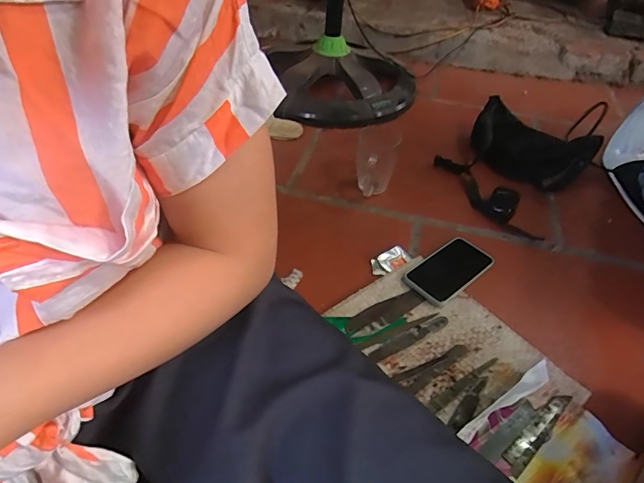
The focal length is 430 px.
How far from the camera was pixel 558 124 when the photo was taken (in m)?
1.04

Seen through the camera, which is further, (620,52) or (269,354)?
(620,52)

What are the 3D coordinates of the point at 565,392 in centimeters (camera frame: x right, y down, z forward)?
(31.6, 19.6, 55.8)

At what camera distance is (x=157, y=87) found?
0.20 meters

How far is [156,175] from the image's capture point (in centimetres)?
23.4

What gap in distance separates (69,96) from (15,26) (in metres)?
0.03

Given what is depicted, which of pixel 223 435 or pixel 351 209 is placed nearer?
pixel 223 435

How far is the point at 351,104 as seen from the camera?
1.03m

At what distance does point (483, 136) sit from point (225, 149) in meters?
0.81

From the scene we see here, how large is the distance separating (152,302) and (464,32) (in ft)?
4.14

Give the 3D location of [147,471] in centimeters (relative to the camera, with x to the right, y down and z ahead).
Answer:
(-12.4, 16.3, 30.4)

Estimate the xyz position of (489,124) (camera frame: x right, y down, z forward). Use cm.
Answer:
(35.0, -24.6, 90.1)

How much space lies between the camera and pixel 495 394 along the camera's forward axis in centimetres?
54.9

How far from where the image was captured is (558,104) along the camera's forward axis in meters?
1.10

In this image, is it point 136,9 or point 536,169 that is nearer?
point 136,9

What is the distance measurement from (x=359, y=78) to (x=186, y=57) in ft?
3.10

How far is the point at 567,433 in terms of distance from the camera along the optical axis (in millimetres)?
514

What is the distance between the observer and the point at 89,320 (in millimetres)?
233

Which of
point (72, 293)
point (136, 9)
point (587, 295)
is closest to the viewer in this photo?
point (136, 9)

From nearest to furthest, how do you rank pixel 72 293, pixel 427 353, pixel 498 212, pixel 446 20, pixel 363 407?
pixel 72 293, pixel 363 407, pixel 427 353, pixel 498 212, pixel 446 20

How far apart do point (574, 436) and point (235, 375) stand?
1.436 feet

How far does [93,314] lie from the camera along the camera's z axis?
236 millimetres

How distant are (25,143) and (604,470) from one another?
2.005ft
